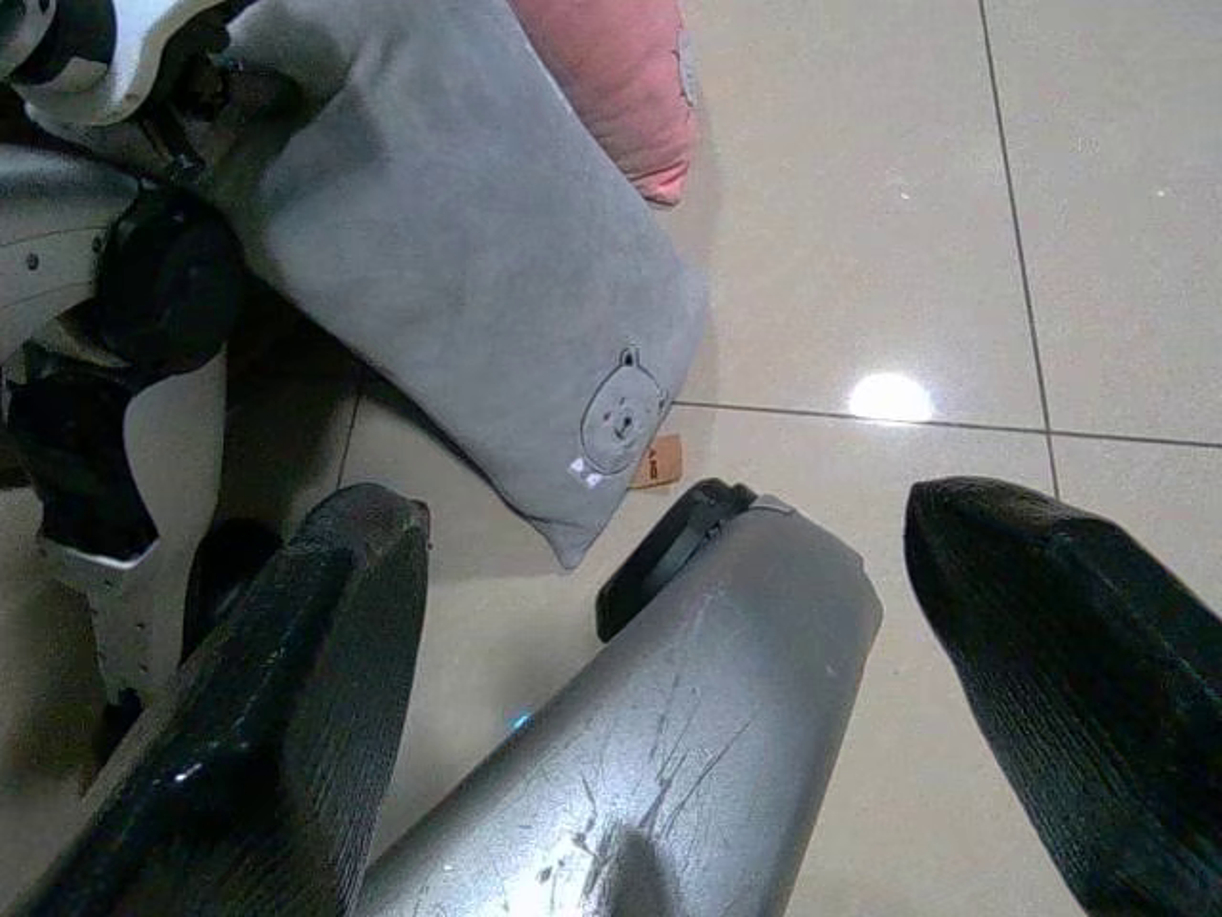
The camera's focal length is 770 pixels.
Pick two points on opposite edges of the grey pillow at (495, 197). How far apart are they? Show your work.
Actual size ≈ 18.4 cm
Endpoints: (353, 348), (573, 117)
Size in pixels = sqrt((573 - 353)^2 + (348 - 117)^2) = 319 px
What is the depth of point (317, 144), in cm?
35.0
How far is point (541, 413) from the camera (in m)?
0.509
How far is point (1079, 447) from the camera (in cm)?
59.4
